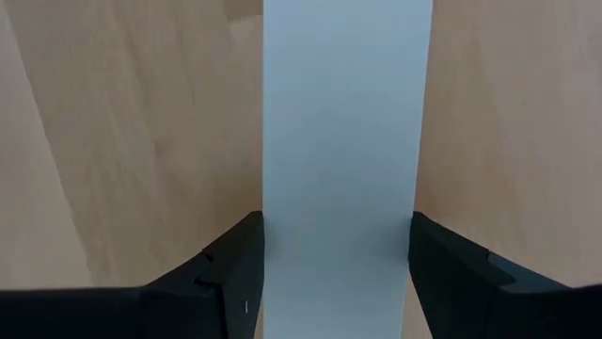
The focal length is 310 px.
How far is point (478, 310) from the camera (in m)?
0.062
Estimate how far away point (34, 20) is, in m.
0.129
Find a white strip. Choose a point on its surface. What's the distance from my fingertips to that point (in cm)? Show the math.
Where the fingertips would meet: at (333, 222), depth ≈ 10.9 cm
White strip: at (345, 48), depth ≈ 10.0 cm
Forward = object depth − fingertip depth = 10.0 − 10.9 = -0.9 cm
Right of the fingertips ≈ 0.3 cm
Down from the fingertips ≈ -5.9 cm
Straight-line distance = √(forward² + right² + down²) = √((-0.9)² + 0.3² + (-5.9)²) = 6.0 cm
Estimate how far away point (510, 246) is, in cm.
12.8
